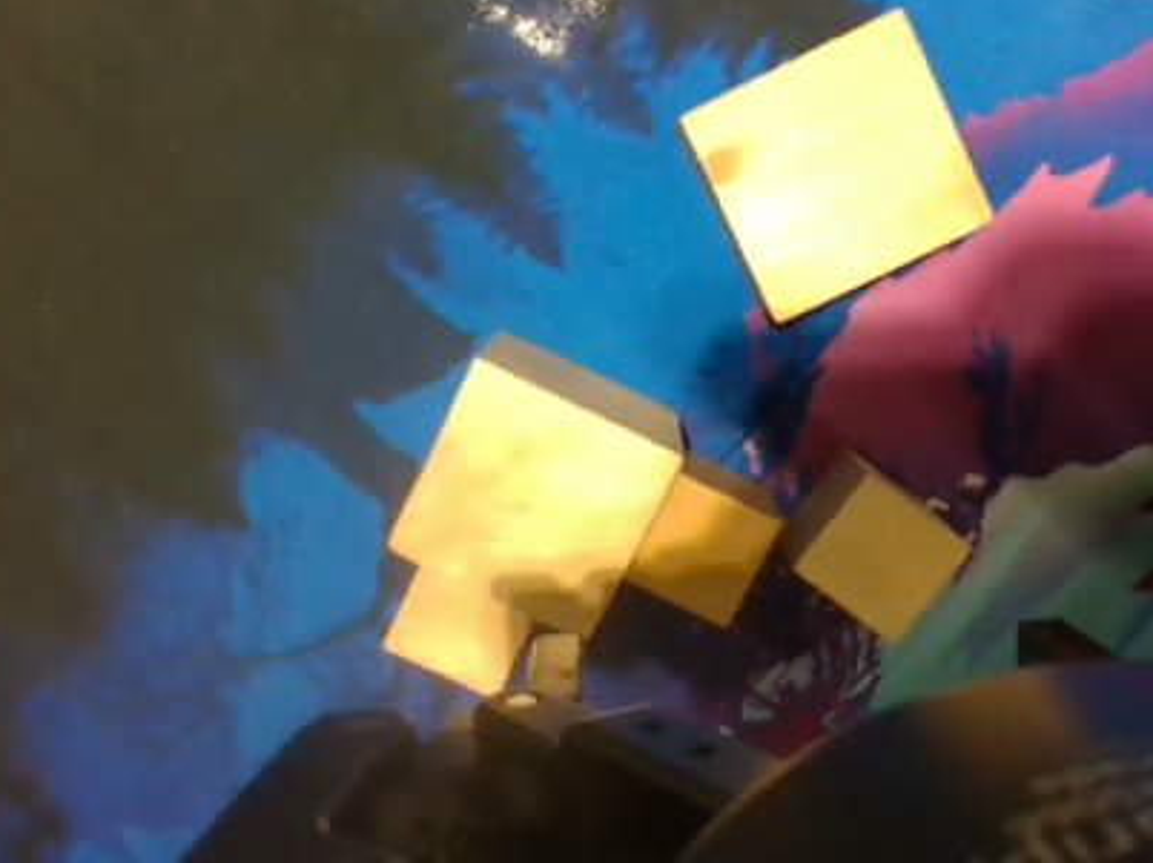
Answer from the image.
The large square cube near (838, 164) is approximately 5 centimetres in width.
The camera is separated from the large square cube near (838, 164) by 27 centimetres.
